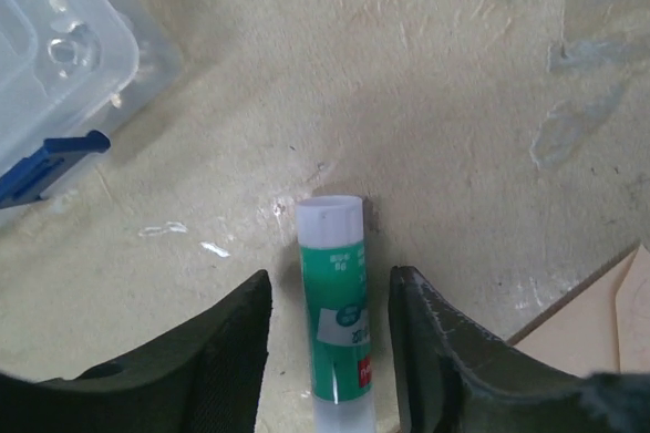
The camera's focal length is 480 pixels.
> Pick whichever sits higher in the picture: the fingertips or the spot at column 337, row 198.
The spot at column 337, row 198 is higher in the picture.
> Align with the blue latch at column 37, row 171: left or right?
Left!
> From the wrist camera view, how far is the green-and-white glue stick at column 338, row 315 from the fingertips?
That's about 0.015 metres.
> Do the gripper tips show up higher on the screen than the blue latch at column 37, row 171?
No.
